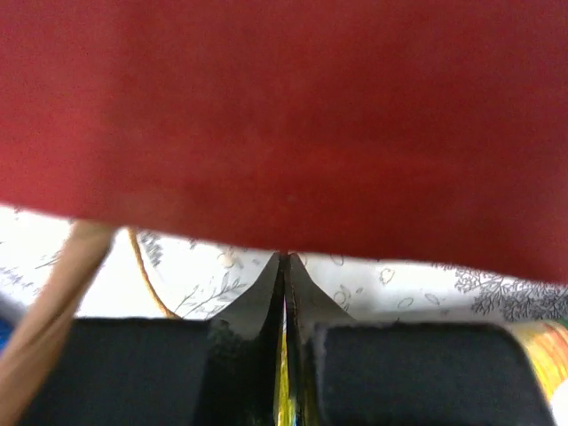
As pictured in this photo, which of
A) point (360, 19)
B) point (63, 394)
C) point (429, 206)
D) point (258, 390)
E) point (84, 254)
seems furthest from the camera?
point (84, 254)

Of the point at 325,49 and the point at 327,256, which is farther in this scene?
the point at 327,256

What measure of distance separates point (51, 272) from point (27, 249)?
0.053 ft

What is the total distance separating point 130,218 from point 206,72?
74 mm

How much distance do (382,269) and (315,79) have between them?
0.087m

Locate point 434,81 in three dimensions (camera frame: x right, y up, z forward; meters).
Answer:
(0.057, 0.053, 0.134)

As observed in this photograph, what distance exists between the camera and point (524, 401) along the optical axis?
2.9 centimetres

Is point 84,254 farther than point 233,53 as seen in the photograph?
Yes

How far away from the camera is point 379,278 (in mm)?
159

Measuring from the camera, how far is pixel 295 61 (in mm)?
134

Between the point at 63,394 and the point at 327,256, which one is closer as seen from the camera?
the point at 63,394

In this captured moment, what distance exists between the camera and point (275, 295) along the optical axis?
0.314ft

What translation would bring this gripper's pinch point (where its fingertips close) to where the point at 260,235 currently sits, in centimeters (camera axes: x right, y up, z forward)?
(-1.1, 1.0, 0.6)

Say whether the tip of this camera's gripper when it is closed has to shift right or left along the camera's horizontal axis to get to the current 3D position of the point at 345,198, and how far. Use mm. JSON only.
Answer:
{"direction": "right", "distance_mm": 26}

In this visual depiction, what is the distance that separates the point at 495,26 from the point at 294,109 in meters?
0.080

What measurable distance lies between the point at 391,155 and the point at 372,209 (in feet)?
0.078

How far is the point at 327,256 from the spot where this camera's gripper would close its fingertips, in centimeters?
2.2

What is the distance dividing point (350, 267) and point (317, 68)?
8.6 centimetres

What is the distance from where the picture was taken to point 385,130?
14.1 centimetres

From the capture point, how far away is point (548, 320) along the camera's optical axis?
0.473 ft

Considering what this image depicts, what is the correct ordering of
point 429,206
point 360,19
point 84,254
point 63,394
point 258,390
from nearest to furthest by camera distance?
point 63,394, point 258,390, point 360,19, point 429,206, point 84,254

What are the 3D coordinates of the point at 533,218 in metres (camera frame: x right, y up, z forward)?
(0.104, -0.001, 0.145)

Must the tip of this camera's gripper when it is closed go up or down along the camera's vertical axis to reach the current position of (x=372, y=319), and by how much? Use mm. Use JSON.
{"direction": "down", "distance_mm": 29}

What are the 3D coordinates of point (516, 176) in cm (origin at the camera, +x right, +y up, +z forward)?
(9.4, 1.7, 14.2)

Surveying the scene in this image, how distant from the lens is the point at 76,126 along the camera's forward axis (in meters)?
0.148

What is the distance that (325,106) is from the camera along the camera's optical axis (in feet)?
0.456

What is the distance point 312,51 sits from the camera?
13.2 cm
